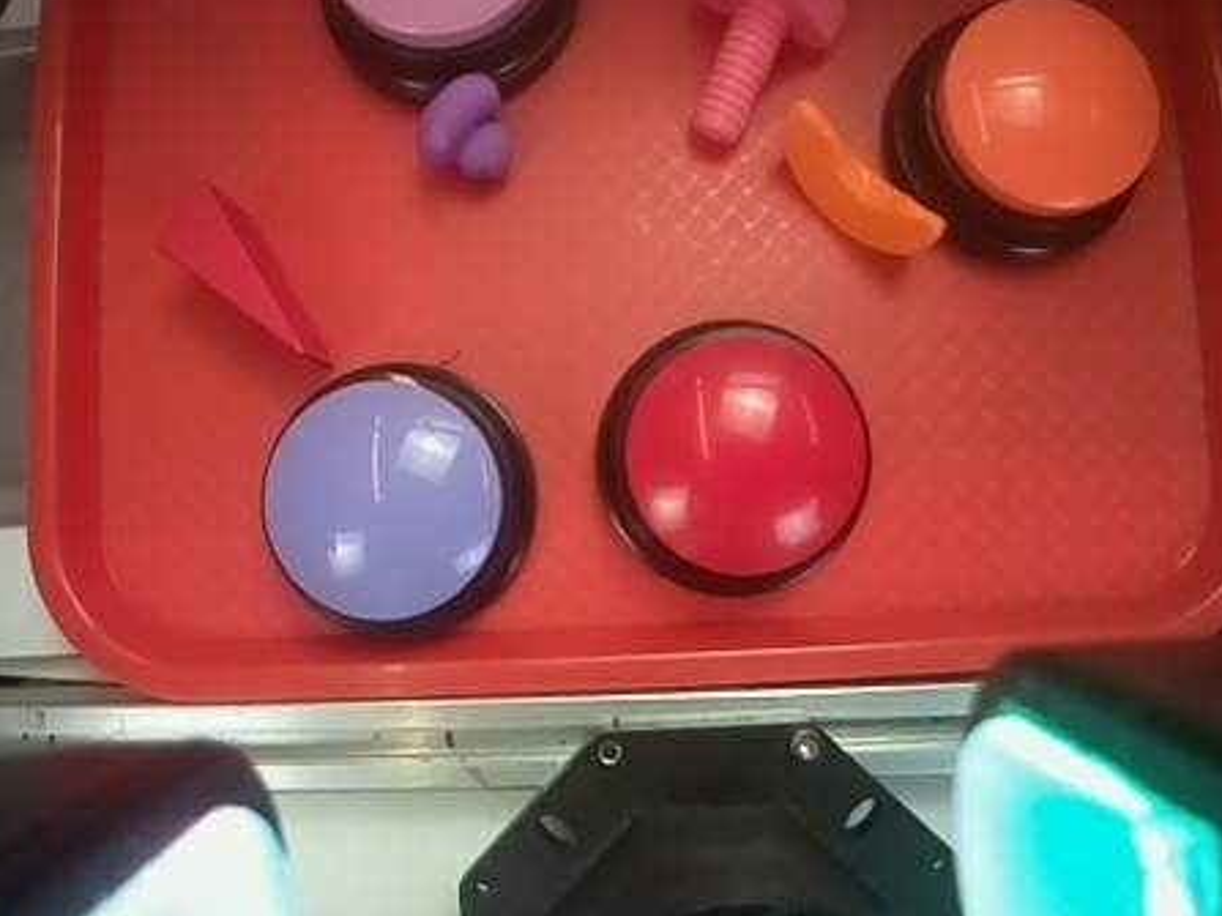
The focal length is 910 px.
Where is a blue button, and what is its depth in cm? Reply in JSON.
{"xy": [395, 499], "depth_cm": 26.3}
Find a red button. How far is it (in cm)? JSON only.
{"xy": [731, 455], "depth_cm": 27.1}
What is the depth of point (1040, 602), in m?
0.296
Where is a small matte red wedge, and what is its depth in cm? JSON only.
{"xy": [241, 263], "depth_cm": 27.1}
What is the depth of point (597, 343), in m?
0.299
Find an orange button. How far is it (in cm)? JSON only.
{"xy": [1042, 116], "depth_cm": 27.7}
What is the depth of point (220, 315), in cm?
29.7
